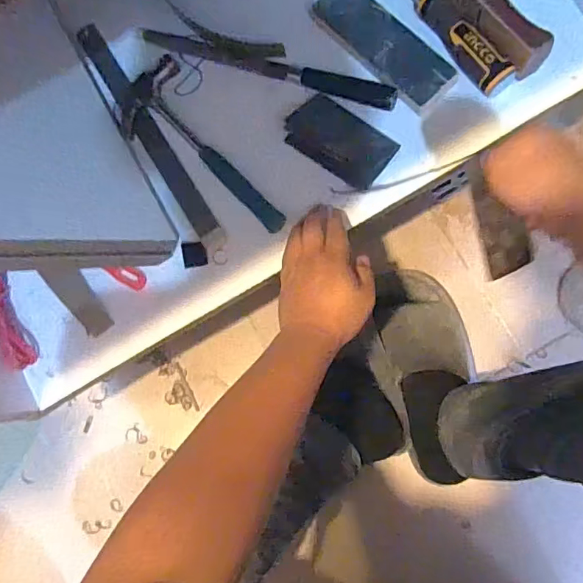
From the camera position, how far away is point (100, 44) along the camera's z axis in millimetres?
640

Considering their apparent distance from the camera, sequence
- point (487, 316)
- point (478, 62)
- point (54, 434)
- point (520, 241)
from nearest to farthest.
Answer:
point (520, 241) < point (478, 62) < point (487, 316) < point (54, 434)

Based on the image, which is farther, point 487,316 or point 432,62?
point 487,316

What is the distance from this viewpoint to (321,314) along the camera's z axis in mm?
464

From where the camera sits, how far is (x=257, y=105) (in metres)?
0.600

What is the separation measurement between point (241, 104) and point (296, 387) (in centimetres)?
35.5

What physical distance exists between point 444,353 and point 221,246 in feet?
0.975

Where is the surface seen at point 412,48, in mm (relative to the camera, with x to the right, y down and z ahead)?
(134, -267, 565)

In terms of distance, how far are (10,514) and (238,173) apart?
62.1 cm

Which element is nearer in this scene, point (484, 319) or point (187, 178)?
point (187, 178)

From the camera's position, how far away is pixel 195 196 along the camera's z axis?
598 mm

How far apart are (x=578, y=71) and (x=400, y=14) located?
0.678 ft

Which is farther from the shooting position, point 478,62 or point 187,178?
point 187,178

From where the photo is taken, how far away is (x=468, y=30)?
21.66 inches

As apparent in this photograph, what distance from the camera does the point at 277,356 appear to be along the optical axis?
0.436 meters

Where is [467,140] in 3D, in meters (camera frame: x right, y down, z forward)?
(0.196, -0.168, 0.559)

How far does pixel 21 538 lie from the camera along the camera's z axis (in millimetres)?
774

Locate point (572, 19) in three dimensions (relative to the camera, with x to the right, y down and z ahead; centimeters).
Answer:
(30.5, -29.4, 54.6)

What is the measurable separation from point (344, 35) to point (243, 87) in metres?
0.130

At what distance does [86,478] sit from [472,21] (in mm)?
794

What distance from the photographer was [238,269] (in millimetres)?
583

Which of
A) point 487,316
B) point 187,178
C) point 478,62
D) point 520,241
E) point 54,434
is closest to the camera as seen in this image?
point 520,241

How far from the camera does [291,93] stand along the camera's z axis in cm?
59.6
